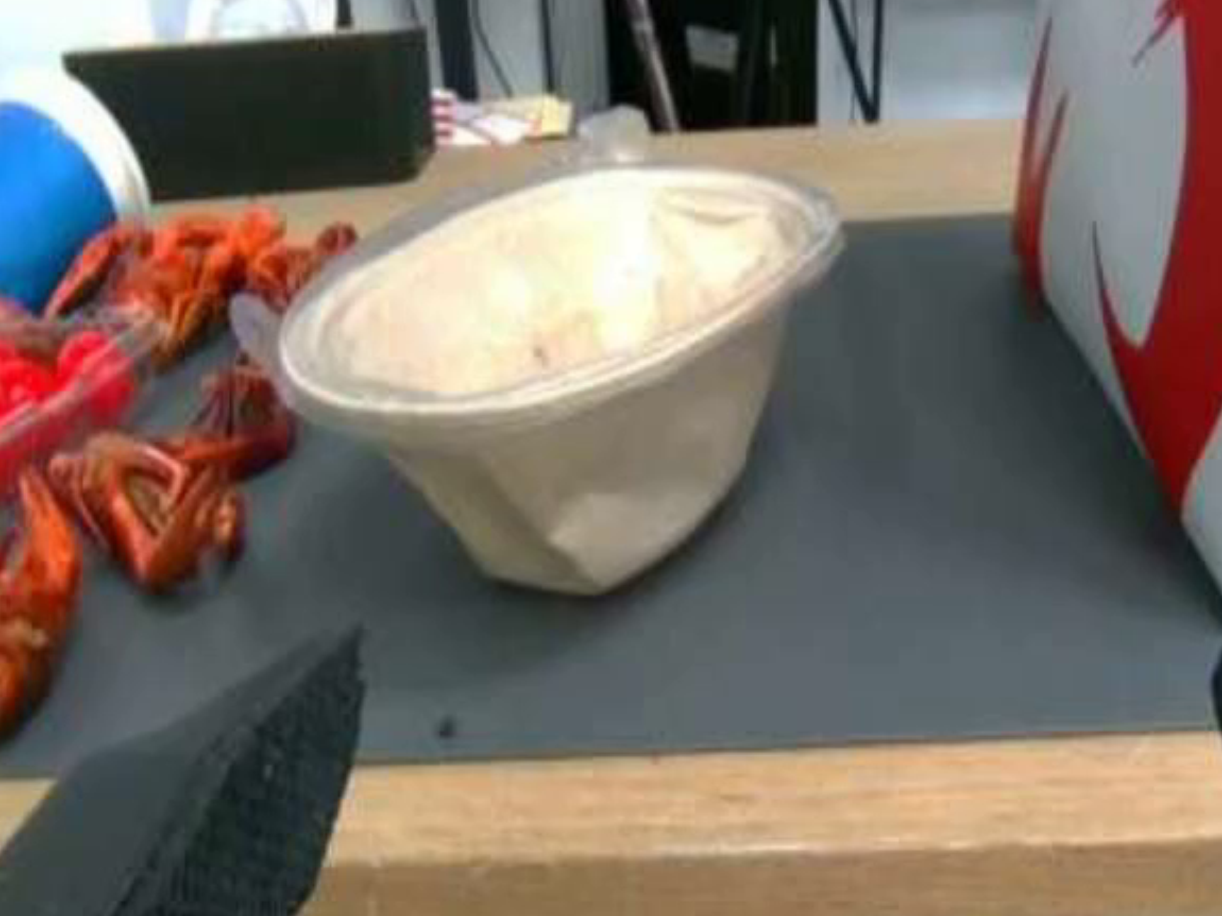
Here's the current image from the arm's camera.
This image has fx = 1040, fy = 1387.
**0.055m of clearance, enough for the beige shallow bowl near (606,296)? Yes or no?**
No

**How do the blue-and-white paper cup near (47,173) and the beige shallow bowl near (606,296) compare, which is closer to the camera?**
beige shallow bowl

